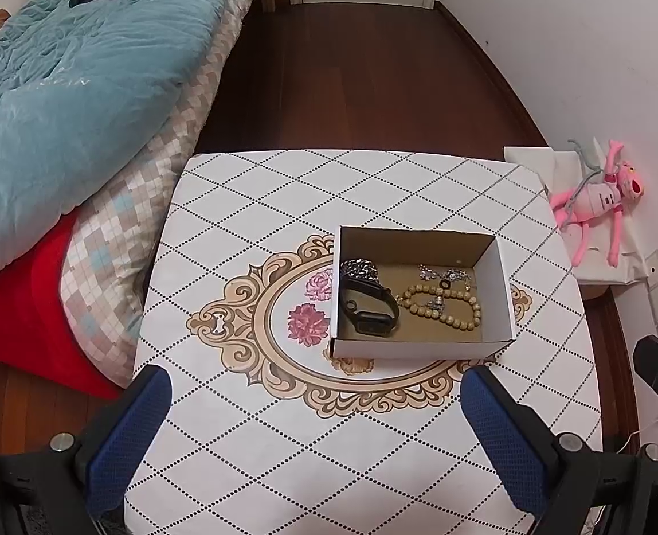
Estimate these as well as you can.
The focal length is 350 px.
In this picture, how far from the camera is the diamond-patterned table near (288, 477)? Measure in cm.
30.1 centimetres
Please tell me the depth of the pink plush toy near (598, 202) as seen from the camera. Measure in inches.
27.7 inches
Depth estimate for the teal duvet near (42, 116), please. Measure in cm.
32.1 centimetres
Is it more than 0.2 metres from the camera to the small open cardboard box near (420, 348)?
yep
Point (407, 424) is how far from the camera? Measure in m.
0.328 metres
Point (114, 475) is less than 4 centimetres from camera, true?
nope
